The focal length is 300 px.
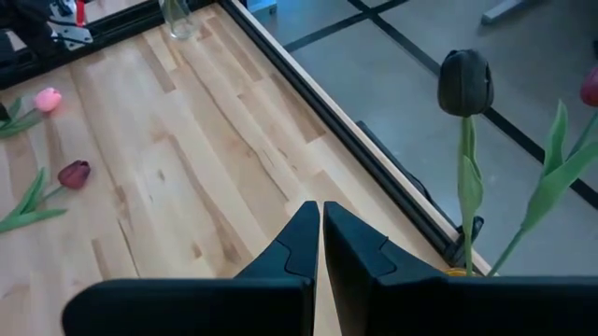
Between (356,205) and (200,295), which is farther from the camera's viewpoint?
(356,205)

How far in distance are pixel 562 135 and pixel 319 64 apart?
1.61 meters

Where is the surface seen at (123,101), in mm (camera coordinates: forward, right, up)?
(571, -328, 121)

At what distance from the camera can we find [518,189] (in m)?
1.33

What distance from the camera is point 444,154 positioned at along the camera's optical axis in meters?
1.44

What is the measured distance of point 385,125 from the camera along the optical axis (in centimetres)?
153.2

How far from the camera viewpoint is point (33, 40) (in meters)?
0.57

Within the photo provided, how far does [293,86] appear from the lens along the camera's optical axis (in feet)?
1.85

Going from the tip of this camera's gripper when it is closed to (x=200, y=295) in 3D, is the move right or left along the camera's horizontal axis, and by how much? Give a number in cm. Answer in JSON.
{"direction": "left", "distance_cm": 2.1}

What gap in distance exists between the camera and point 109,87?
590 mm

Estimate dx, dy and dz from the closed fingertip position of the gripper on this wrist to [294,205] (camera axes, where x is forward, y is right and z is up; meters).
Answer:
(0.344, -0.014, -0.042)

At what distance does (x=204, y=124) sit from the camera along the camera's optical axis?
535 mm

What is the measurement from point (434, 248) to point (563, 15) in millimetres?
2306

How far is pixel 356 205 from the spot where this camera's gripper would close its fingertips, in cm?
35.0

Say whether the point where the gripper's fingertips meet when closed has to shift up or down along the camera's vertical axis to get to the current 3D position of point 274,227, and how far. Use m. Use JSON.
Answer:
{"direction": "down", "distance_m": 0.071}

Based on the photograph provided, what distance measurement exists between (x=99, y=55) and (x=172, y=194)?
1.294 feet

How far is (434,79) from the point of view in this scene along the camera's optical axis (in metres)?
1.67

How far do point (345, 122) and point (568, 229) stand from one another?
1307 millimetres

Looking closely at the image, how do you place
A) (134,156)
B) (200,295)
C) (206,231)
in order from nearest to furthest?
(200,295) < (206,231) < (134,156)

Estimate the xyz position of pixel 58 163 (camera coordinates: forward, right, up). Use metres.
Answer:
(0.509, -0.404, 0.002)

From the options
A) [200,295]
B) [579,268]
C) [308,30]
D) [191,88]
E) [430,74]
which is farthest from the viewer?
[308,30]

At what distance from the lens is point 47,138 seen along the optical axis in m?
0.54

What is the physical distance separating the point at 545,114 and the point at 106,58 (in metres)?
1.88

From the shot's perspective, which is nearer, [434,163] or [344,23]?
[434,163]

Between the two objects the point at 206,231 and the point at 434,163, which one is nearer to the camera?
the point at 206,231

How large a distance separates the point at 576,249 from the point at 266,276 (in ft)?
5.33

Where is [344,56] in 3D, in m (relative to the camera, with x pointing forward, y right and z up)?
(1.785, 0.276, 0.638)
